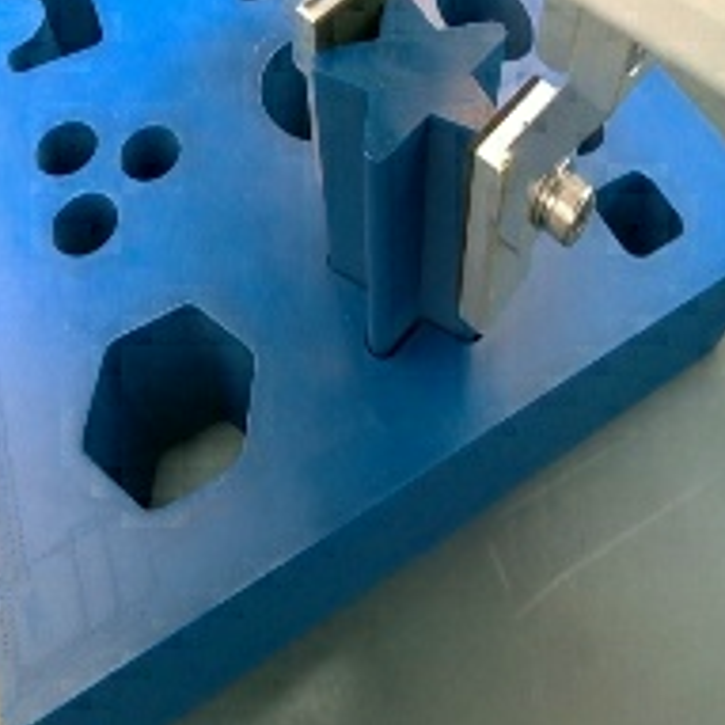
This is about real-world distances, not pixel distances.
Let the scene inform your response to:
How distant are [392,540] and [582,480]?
0.077 meters

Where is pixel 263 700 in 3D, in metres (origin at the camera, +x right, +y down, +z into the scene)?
(-0.028, 0.072, 0.170)

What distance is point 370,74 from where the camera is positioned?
12.0 centimetres

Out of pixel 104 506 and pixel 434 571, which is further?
pixel 434 571

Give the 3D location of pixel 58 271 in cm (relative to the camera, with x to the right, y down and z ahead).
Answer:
(-8.5, -1.9, 16.8)

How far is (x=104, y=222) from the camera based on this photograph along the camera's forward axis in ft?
0.610

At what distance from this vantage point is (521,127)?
0.338 ft

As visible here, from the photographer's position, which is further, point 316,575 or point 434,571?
point 434,571

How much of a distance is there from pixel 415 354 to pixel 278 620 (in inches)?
2.49

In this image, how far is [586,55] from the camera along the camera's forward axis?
0.316 ft

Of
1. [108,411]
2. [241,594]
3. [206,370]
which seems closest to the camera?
[241,594]

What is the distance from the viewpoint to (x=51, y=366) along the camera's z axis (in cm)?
15.6

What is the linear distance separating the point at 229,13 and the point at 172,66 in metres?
0.029

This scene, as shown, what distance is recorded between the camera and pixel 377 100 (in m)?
0.116

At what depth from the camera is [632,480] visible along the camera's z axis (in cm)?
19.6

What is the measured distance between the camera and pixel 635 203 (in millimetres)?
188

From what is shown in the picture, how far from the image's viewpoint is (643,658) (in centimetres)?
17.4

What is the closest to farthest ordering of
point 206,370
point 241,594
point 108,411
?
point 241,594 → point 108,411 → point 206,370

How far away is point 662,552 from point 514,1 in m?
0.152

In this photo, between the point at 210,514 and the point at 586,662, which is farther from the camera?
the point at 586,662

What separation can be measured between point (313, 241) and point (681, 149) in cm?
12.2

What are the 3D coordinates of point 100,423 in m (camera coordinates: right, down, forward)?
(-0.068, 0.012, 0.157)
